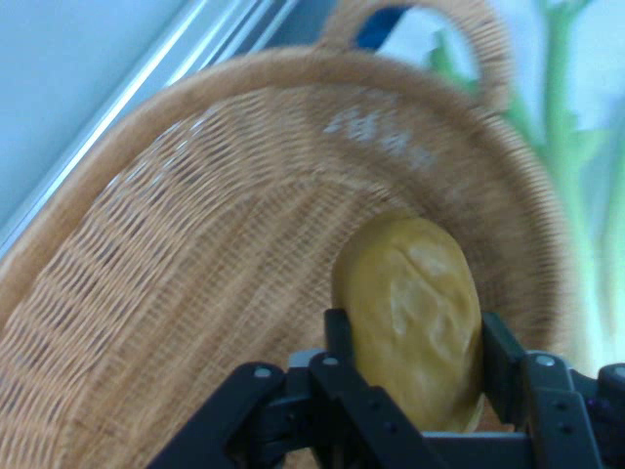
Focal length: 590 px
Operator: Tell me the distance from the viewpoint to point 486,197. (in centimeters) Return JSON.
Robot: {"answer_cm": 32.9}
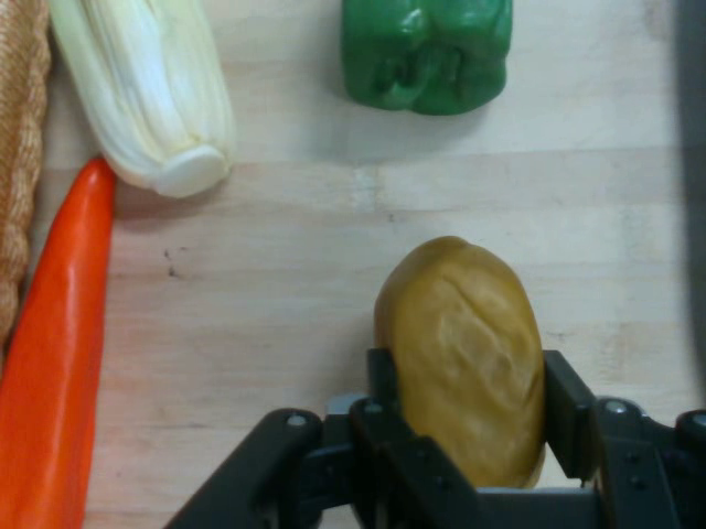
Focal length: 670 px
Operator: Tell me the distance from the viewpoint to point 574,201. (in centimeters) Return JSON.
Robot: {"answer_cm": 27.0}
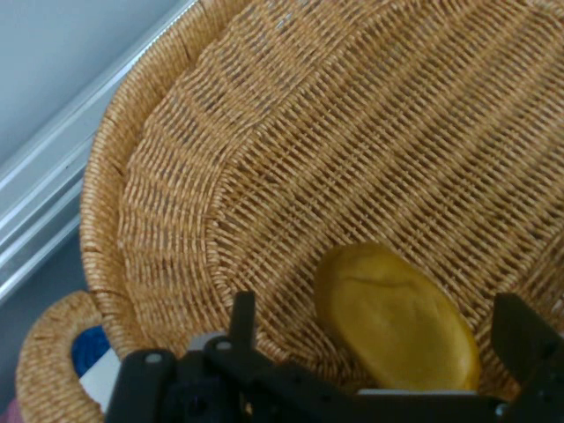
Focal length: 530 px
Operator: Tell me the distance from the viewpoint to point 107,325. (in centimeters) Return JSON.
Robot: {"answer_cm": 23.9}
